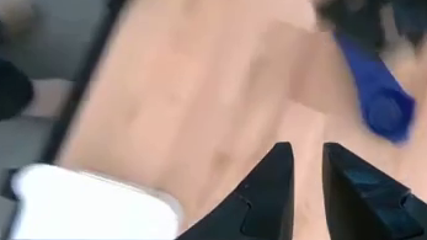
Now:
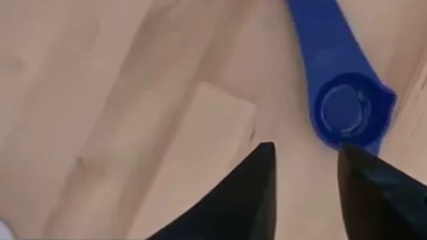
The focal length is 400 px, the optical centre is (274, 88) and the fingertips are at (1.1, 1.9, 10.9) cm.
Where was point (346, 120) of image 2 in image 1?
[385, 118]
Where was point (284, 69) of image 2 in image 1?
[343, 89]
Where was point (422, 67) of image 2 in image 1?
out of view
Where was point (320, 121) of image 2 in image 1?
[369, 119]
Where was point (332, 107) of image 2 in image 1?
[376, 111]
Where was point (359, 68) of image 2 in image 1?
[391, 85]
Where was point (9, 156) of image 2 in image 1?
[174, 156]
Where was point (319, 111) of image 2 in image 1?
[368, 114]
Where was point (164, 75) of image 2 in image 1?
[265, 98]
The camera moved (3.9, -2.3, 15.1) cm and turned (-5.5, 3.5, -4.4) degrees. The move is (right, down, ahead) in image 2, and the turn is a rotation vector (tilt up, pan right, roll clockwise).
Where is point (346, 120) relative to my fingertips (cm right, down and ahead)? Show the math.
In image 1: (385, 118)
Lens distortion: small
Without the rotation = (385, 118) rotated by (5.5, -3.5, 4.4) degrees = (358, 87)
Parallax in y = 87 - 120 = -33 px
Pixels from centre = 87 - 88 = -1 px
Depth = (focal length × move down - pixels from centre × move ahead) / parallax = (400 × (-2.3) - (-1) × 15.1) / (-33) = (-920 - (-15.1)) / (-33) = -904.9 / (-33) = 27.4 cm
Right of the camera = (x - centre x) × depth / focal length = (346 - 274) × 27.4 / 400 = 4.9 cm
Down from the camera = (y - centre y) × depth / focal length = (120 - 88) × 27.4 / 400 = 2.2 cm
Offset = (right, down, depth) - fingertips = (4.9, 2.2, 27.4) - (1.1, 1.9, 10.9) = (3.8, 0.3, 16.5) cm
Between the fingers? no
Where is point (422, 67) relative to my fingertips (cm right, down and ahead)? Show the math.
In image 1: out of view, so can't triangulate
Depth ≈ 28.6 cm
Right of the camera ≈ 10.7 cm
Down from the camera ≈ -1.6 cm
Offset = (right, down, depth) - fingertips = (10.7, -1.6, 28.6) - (1.1, 1.9, 10.9) = (9.6, -3.5, 17.7) cm
Between the fingers? no
